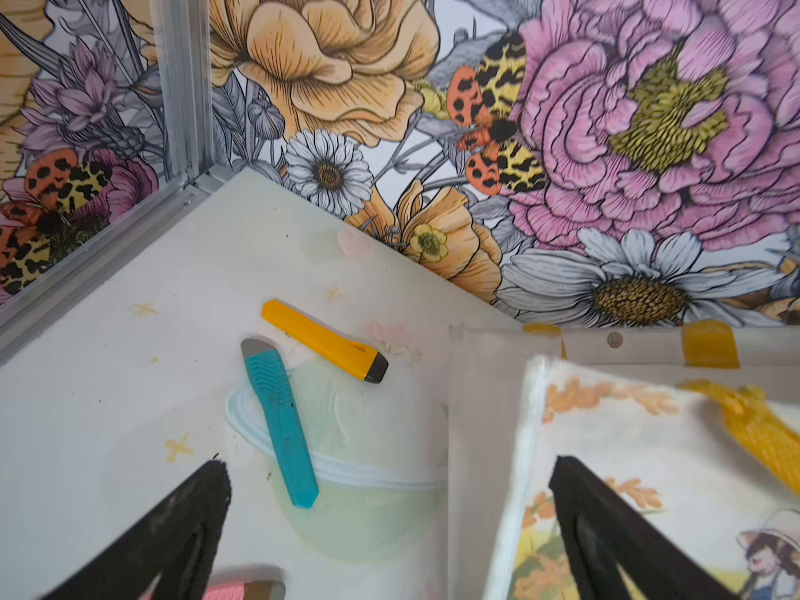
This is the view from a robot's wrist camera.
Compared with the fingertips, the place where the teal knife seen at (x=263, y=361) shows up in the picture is higher.
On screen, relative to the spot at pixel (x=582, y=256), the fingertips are lower.
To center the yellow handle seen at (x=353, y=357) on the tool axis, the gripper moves 4.5cm left and 13.8cm down.
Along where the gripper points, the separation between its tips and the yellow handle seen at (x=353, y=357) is 23.4cm.
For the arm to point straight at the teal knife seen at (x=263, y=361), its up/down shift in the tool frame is 11.9cm down.
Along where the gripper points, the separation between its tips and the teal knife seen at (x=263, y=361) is 20.4cm.
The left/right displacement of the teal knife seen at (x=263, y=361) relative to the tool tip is 12.9cm left.
